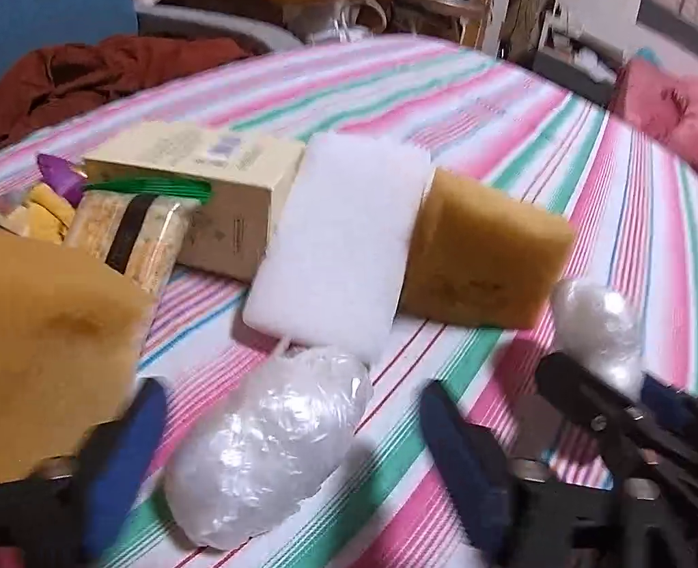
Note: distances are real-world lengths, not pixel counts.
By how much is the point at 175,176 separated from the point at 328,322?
0.090m

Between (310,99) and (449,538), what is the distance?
0.340 meters

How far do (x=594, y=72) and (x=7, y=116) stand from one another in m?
2.521

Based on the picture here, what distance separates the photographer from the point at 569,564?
5.0 centimetres

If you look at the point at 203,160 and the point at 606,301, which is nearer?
the point at 606,301

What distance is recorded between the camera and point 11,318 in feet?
0.205

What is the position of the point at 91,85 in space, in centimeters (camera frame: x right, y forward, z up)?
(-31.8, 41.5, 25.3)

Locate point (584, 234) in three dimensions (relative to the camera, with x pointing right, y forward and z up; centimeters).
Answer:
(16.6, 25.9, 3.3)

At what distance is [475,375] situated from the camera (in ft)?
0.556

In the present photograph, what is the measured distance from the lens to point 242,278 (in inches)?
7.38

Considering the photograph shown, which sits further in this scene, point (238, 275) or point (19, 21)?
point (19, 21)

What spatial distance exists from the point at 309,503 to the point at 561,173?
1.045 ft

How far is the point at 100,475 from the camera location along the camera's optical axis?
66 millimetres

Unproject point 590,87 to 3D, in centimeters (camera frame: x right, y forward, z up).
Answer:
(138.6, 187.0, 105.6)

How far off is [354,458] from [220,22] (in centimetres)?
70.9

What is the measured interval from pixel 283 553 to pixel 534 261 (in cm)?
14.3

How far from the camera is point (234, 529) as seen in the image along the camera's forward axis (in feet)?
0.321

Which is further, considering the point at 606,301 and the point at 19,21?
the point at 19,21

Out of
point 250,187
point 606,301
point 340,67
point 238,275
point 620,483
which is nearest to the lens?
point 620,483

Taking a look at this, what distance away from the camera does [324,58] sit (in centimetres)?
43.6

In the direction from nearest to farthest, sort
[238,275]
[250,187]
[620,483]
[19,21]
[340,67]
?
[620,483] < [250,187] < [238,275] < [340,67] < [19,21]

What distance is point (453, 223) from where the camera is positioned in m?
0.156

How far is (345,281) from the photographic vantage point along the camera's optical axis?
0.515 ft
